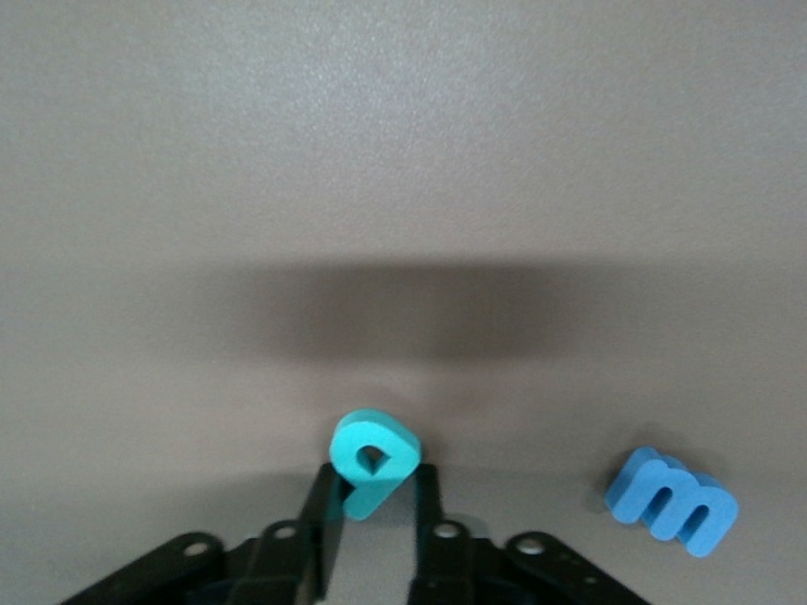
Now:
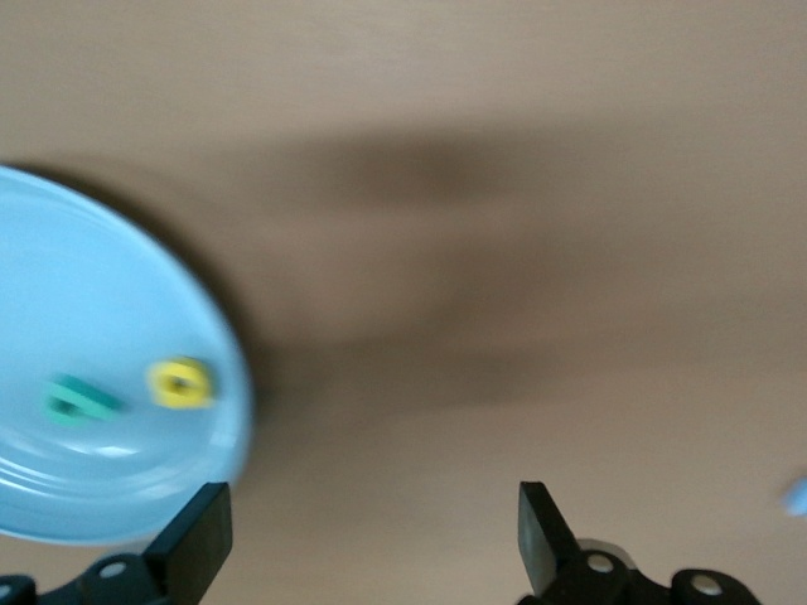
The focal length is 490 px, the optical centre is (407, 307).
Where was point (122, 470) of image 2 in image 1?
out of view
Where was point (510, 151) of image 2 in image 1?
out of view
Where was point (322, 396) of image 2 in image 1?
out of view
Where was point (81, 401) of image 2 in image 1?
out of view
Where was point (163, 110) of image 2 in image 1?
out of view
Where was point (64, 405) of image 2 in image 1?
out of view
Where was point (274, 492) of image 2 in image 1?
out of view
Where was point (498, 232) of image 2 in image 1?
out of view
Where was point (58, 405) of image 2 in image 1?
out of view
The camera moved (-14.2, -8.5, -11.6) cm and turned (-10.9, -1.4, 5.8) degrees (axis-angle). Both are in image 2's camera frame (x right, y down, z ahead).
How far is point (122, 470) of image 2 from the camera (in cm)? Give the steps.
Same point in image 1: out of view, so can't triangulate
Depth by eye ≈ 26.0 cm
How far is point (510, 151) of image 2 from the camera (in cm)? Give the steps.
Same point in image 1: out of view, so can't triangulate
Depth by eye ≈ 20.2 cm
